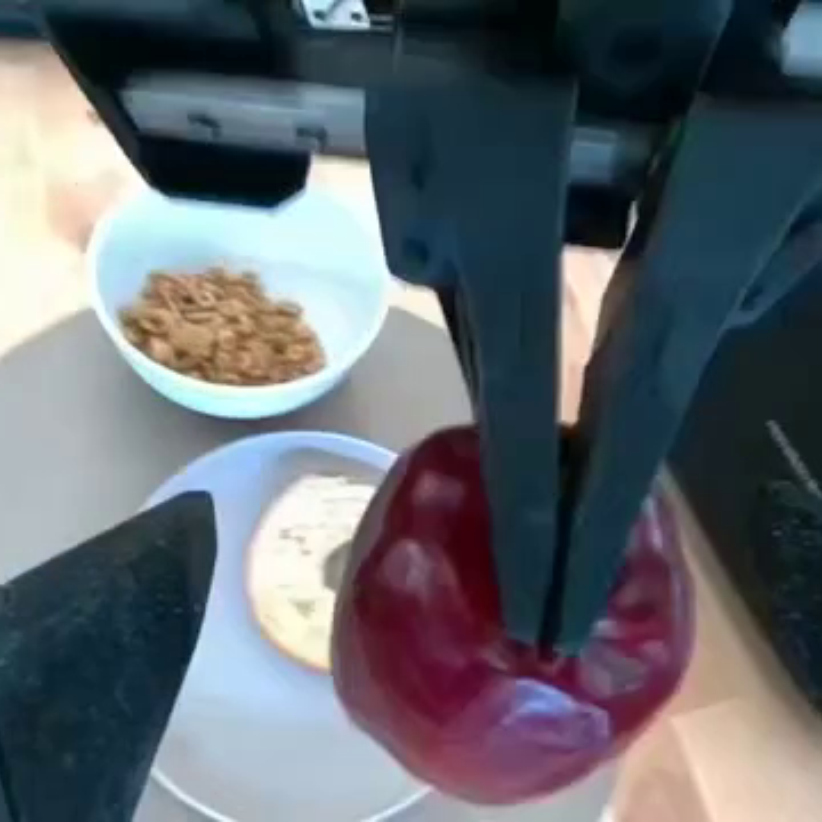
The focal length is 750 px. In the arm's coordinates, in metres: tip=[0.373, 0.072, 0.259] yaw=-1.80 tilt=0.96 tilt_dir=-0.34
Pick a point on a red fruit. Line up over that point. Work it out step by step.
Red fruit: at (434, 629)
Going straight down, the gripper lands at: (477, 538)
Gap right in the picture ~ -0.002 m
Gap up in the picture ~ -0.008 m
Picture right, in the arm's axes = (cos(yaw), sin(yaw)) = (cos(-1.80), sin(-1.80)) = (-0.227, -0.974)
Picture up, in the arm's axes = (-sin(yaw), cos(yaw)) = (0.974, -0.227)
Move = gap right * picture right + gap up * picture up = -0.002 * (-0.227, -0.974) + (-0.008) * (0.974, -0.227) = (-0.007, 0.004) m
Target = tip + move = (0.373, 0.072) + (-0.007, 0.004) = (0.366, 0.076) m
Distance to move = sqrt((-0.007)**2 + 0.004**2) = 0.008 m
Lined up already (within 0.02 m)? 0.008 < 0.02, so yes
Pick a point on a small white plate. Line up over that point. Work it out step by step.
Small white plate: at (213, 731)
Going straight down, the gripper lands at: (477, 538)
Gap right in the picture ~ -0.053 m
Gap up in the picture ~ 0.020 m (measured parallel to the ground, though from here the point appears below the landing spot)
Picture right, in the arm's axes = (cos(yaw), sin(yaw)) = (cos(-1.80), sin(-1.80)) = (-0.227, -0.974)
Picture up, in the arm's axes = (-sin(yaw), cos(yaw)) = (0.974, -0.227)
Move = gap right * picture right + gap up * picture up = -0.053 * (-0.227, -0.974) + 0.020 * (0.974, -0.227) = (0.032, 0.047) m
Target = tip + move = (0.373, 0.072) + (0.032, 0.047) = (0.405, 0.119) m
Distance to move = sqrt(0.032**2 + 0.047**2) = 0.057 m
Lined up already (within 0.02 m)? 0.057 >= 0.02, so no
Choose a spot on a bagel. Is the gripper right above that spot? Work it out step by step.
Bagel: at (297, 560)
Going straight down, the gripper lands at: (477, 538)
Gap right in the picture ~ -0.022 m
Gap up in the picture ~ 0.096 m (measured parallel to the ground, though from here the point appears below the landing spot)
Picture right, in the arm's axes = (cos(yaw), sin(yaw)) = (cos(-1.80), sin(-1.80)) = (-0.227, -0.974)
Picture up, in the arm's axes = (-sin(yaw), cos(yaw)) = (0.974, -0.227)
Move = gap right * picture right + gap up * picture up = -0.022 * (-0.227, -0.974) + 0.096 * (0.974, -0.227) = (0.098, 0.000) m
Target = tip + move = (0.373, 0.072) + (0.098, 0.000) = (0.471, 0.072) m
Distance to move = sqrt(0.098**2 + 0.000**2) = 0.098 m
Lined up (within 0.02 m)? 0.098 >= 0.02, so no
